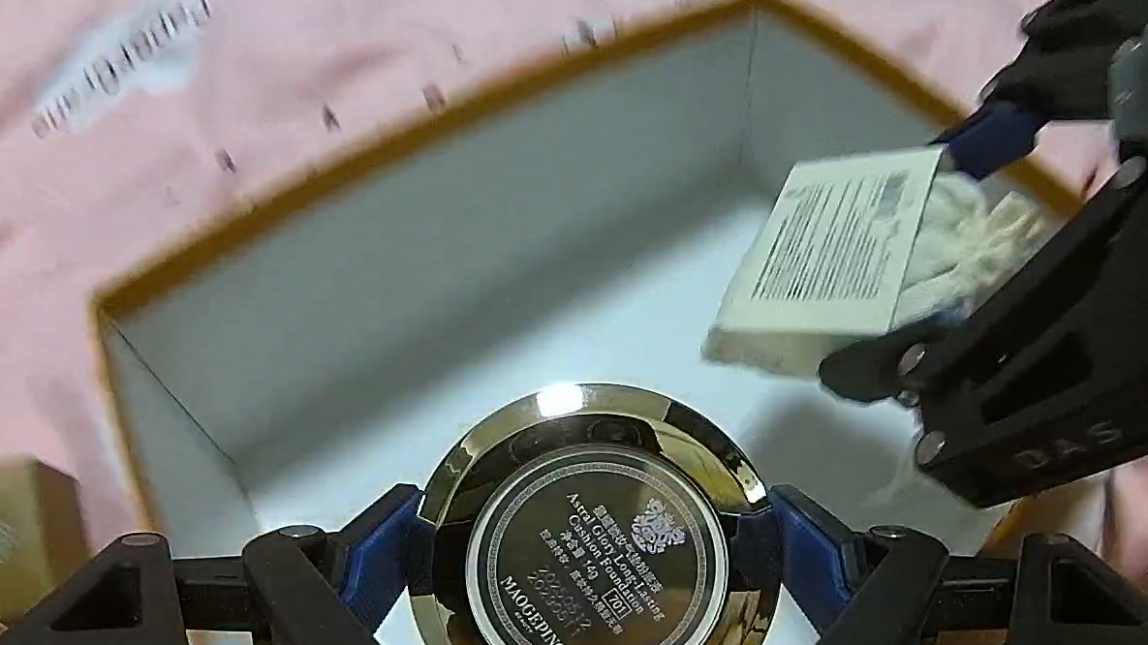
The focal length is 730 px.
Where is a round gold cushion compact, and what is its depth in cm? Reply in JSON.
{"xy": [589, 542], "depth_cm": 13.2}
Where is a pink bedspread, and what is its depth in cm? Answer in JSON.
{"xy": [231, 0], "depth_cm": 44.0}
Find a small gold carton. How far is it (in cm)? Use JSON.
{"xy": [8, 533], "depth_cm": 18.5}
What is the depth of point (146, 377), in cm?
21.1
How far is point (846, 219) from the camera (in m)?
0.187
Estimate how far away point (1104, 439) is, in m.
0.092
